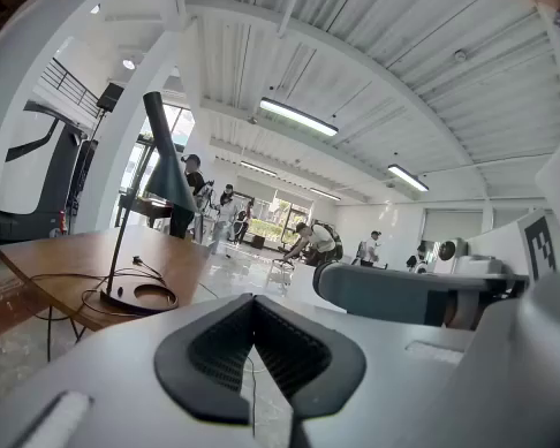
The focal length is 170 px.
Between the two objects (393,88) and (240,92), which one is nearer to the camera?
(393,88)

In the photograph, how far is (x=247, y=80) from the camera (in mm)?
1970

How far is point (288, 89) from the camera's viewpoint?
203.9 cm

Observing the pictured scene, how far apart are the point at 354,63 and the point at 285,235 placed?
14.690 feet

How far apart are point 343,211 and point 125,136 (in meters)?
6.321

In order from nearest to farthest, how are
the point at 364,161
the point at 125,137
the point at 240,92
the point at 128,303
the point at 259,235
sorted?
1. the point at 128,303
2. the point at 125,137
3. the point at 240,92
4. the point at 364,161
5. the point at 259,235

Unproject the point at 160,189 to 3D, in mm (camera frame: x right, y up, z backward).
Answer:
(-275, 78, -339)

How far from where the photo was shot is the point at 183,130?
5.617m

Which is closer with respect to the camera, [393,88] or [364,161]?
[393,88]

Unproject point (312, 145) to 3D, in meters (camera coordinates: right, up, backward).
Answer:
(0.663, 1.496, -3.168)

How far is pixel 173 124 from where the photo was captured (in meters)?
5.427

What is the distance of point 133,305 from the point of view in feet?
1.086

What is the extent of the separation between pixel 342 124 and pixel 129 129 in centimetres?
289.6

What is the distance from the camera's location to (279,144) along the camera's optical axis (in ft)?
12.560

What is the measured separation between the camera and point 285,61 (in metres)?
1.555

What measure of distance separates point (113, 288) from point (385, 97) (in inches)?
111.77

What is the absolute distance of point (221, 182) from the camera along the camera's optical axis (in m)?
4.718

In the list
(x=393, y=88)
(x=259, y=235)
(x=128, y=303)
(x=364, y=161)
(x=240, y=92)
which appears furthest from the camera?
(x=259, y=235)

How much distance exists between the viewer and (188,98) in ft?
6.936

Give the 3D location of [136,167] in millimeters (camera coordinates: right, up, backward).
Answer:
(-5493, 2153, -5115)

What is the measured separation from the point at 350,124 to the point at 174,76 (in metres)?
6.587

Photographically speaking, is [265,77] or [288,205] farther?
[288,205]

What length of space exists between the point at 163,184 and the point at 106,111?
210.1 cm
